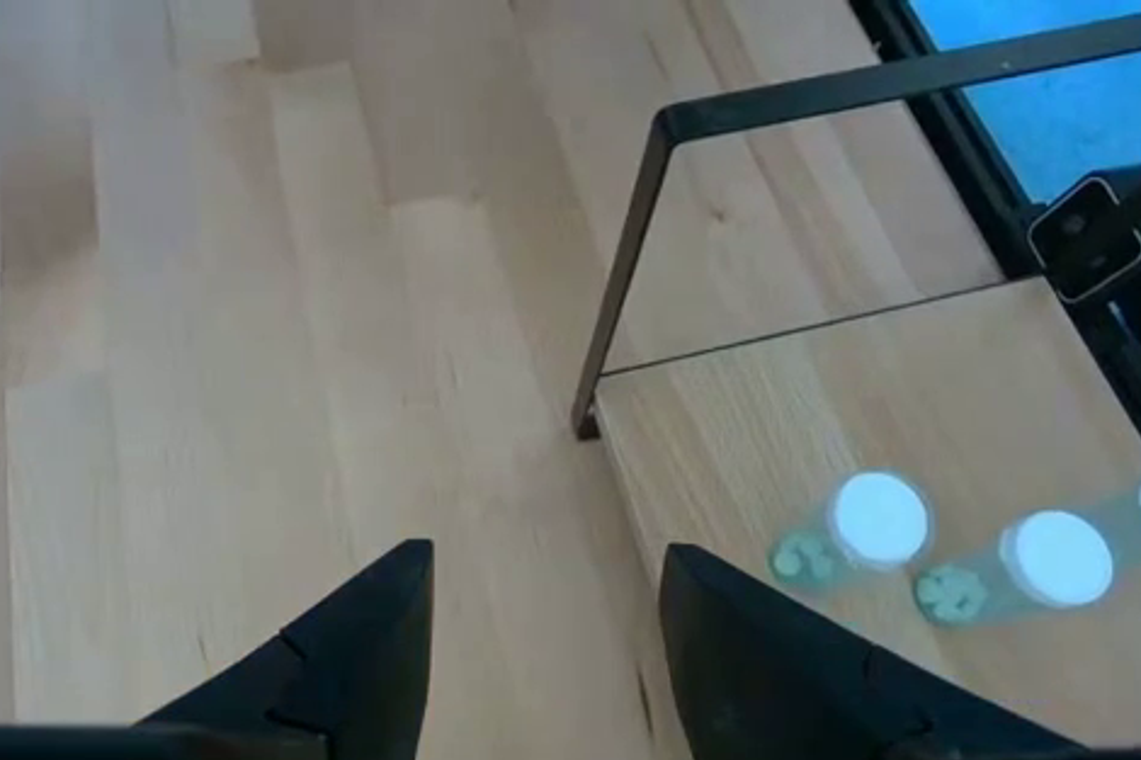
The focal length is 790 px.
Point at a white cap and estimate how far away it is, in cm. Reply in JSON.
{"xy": [1052, 547], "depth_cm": 22.0}
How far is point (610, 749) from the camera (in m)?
0.30
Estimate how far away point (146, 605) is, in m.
0.32
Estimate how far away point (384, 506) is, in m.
0.34
